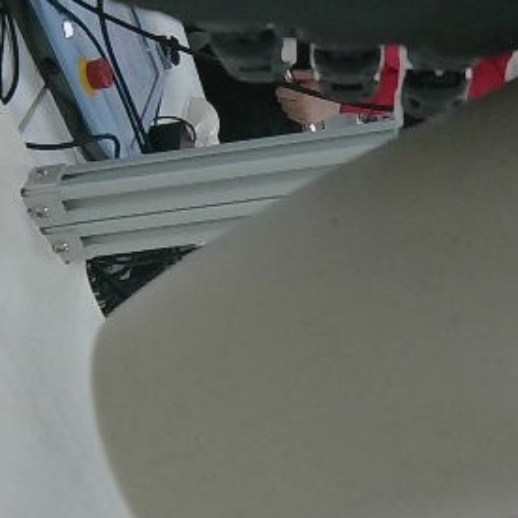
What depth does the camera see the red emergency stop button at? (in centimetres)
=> 81.8
